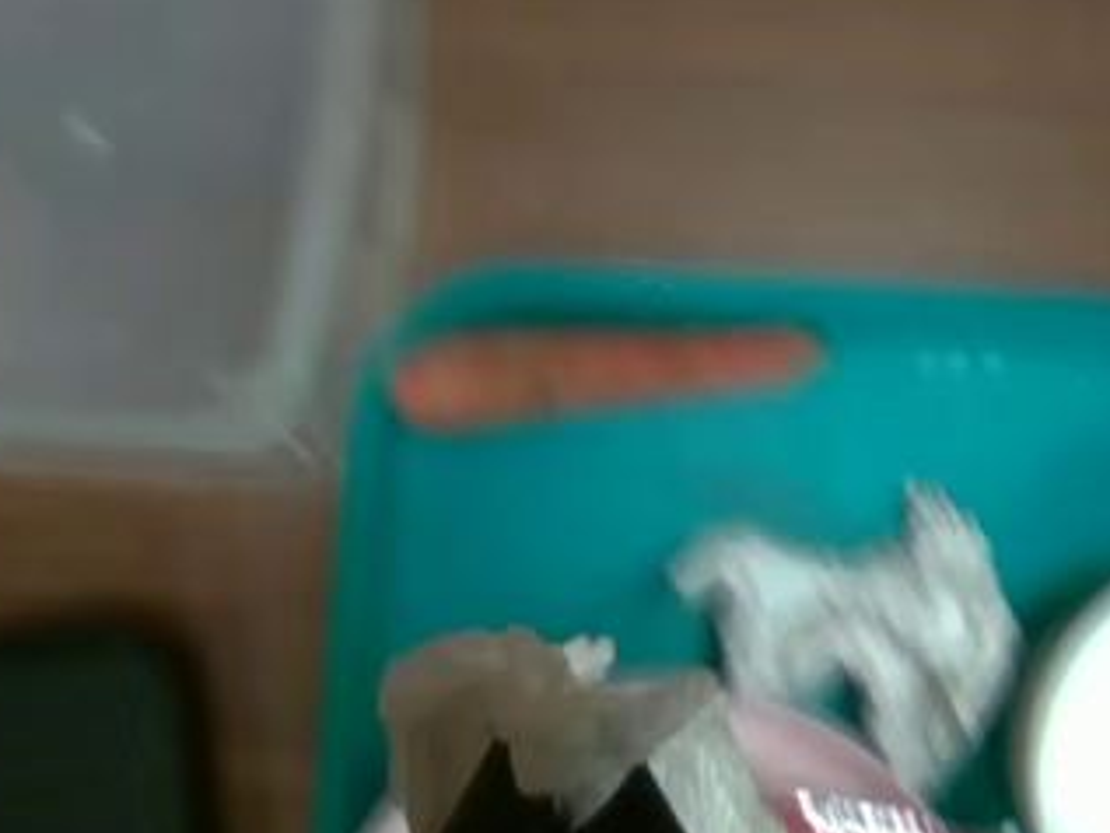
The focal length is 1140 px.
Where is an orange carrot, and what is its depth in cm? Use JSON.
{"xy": [488, 379], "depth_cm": 30.9}
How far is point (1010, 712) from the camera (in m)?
0.32
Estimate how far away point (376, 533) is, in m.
0.33
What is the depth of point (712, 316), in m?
0.33
